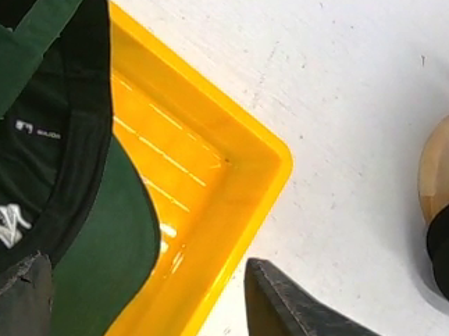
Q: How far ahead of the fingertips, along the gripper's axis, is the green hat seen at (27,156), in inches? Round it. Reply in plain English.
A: The fingertips would draw even with the green hat seen at (27,156) after a forward move of 7 inches.
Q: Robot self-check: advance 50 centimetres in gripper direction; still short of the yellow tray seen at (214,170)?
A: no
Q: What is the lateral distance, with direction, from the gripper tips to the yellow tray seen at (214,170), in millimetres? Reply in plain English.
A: The TCP must translate sideways to align with the yellow tray seen at (214,170), by 44 millimetres to the right.
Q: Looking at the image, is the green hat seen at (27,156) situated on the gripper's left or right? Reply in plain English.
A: With the gripper as reference, the green hat seen at (27,156) sits to the left.
